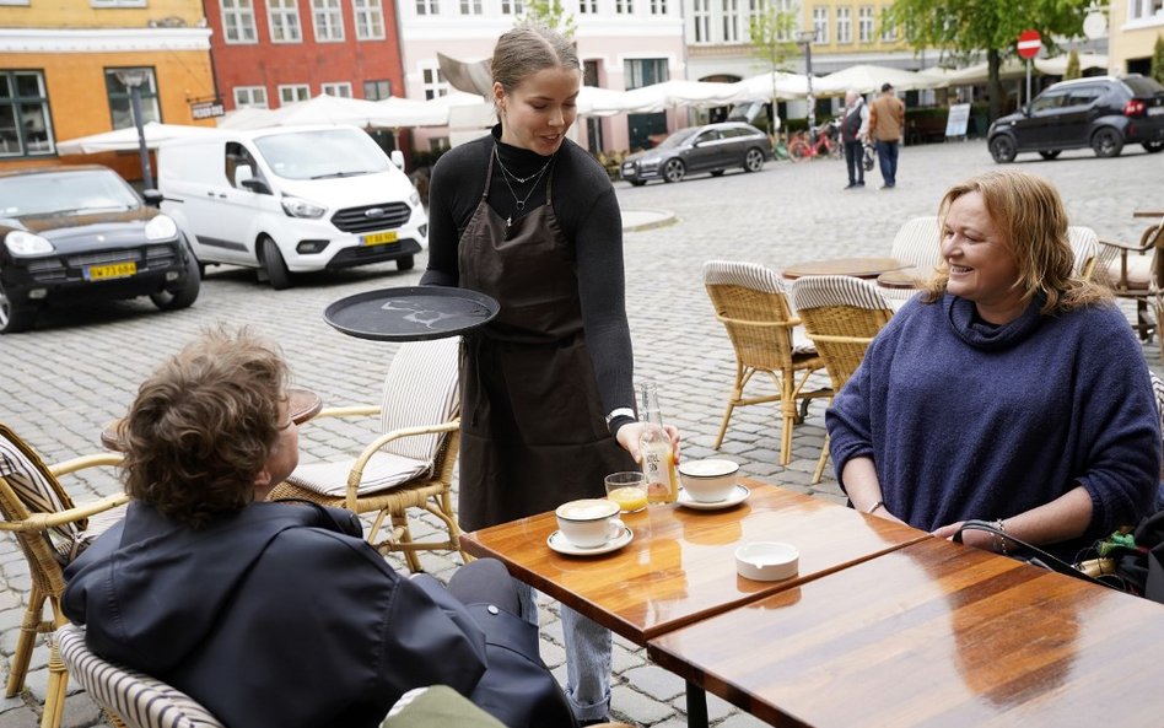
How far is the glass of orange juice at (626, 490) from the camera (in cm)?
270.1
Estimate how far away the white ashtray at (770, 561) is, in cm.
222.7
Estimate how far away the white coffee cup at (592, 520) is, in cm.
246.7
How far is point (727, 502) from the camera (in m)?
2.73
